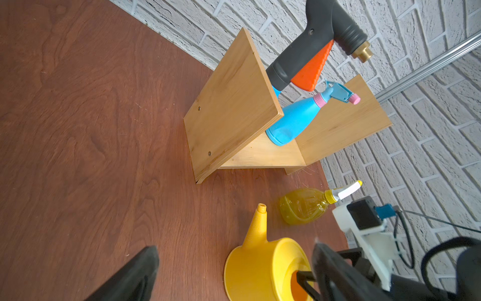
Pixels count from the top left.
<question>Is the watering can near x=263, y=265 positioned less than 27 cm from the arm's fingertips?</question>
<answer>yes</answer>
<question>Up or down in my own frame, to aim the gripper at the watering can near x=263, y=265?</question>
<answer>down</answer>
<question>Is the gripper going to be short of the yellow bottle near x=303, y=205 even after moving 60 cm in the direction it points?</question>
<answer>no</answer>
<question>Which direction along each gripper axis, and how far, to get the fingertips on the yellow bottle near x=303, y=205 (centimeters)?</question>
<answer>right 17.3 cm; down 21.8 cm; forward 27.4 cm</answer>
